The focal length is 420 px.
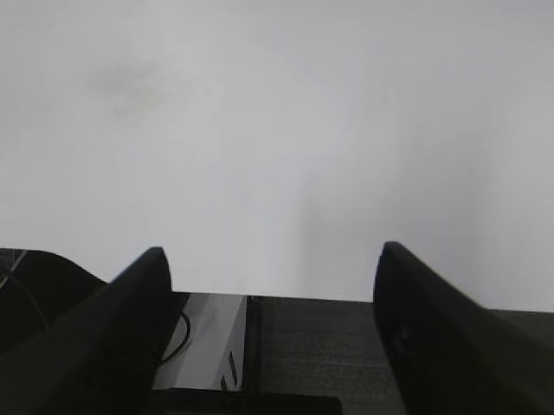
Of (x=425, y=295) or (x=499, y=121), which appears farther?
(x=499, y=121)

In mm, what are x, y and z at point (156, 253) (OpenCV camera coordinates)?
(-32, 16, 111)

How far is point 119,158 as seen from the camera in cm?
29.5

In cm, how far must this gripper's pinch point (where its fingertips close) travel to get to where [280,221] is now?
16.7

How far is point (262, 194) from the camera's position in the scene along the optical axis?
0.288m

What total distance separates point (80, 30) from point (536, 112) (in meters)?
0.302

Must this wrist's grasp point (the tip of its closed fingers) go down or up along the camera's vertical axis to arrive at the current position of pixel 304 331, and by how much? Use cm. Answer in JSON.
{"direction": "down", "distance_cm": 32.7}

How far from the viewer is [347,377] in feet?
3.553

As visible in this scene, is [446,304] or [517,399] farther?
[446,304]

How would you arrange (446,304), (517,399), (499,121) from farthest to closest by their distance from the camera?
(499,121)
(446,304)
(517,399)

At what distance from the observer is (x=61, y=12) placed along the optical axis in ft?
0.950

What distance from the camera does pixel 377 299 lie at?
11.7cm

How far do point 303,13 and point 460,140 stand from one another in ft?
0.425

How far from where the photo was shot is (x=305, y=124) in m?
0.281

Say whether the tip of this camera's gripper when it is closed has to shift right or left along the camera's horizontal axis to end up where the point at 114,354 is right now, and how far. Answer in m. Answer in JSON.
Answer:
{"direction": "left", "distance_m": 0.030}

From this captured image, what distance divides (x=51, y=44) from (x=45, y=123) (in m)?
0.054

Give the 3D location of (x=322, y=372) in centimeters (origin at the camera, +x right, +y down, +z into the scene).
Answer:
(11.0, 45.9, 108.5)

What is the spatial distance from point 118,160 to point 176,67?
0.247ft

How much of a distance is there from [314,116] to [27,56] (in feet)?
0.662

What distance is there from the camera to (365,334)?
1.063 m

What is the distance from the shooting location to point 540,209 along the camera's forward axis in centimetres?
27.3

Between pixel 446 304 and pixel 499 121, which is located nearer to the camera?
pixel 446 304

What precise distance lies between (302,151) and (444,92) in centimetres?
9.7

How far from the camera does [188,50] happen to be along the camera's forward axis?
11.23 inches

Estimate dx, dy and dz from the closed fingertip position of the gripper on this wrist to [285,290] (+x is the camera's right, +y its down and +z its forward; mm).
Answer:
(5, 42, 169)

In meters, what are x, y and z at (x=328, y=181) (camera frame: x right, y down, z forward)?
(0.033, -0.007, 0.283)

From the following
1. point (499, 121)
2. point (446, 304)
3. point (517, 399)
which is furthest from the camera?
point (499, 121)
